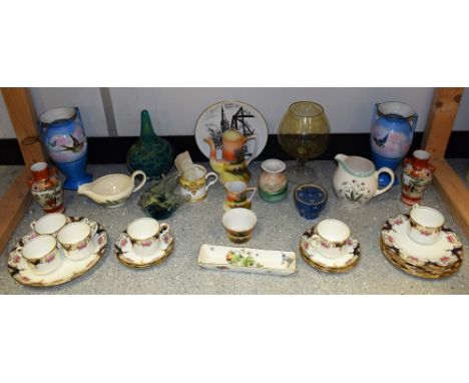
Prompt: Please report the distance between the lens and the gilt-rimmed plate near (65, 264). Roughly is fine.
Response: Approximately 1.8 m

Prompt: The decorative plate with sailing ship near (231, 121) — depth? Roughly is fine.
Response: Approximately 2.0 m

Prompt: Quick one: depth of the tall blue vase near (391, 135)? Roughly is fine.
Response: Approximately 1.9 m

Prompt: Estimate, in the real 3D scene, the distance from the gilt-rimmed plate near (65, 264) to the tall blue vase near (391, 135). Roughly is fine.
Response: Approximately 0.9 m

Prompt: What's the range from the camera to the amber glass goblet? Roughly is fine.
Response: Approximately 1.9 m

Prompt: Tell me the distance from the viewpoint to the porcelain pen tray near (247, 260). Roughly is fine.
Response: Approximately 1.8 m

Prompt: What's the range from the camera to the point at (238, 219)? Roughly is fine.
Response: Approximately 1.8 m

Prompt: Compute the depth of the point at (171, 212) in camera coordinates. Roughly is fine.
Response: Approximately 1.9 m

